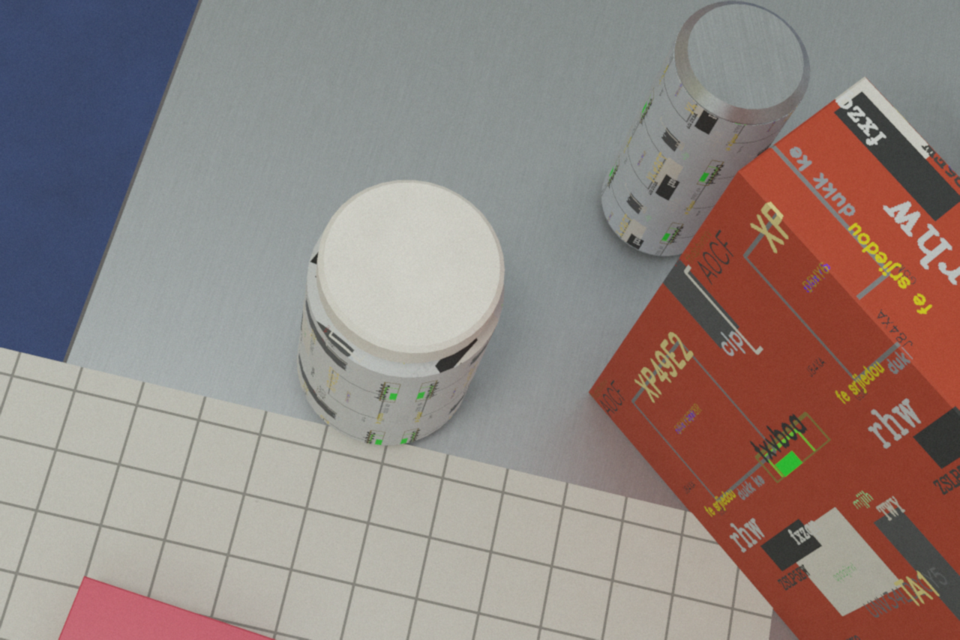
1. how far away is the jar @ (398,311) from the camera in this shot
about 56.2 cm
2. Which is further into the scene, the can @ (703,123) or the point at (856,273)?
the can @ (703,123)
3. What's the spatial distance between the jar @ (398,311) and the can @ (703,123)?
about 13.9 cm
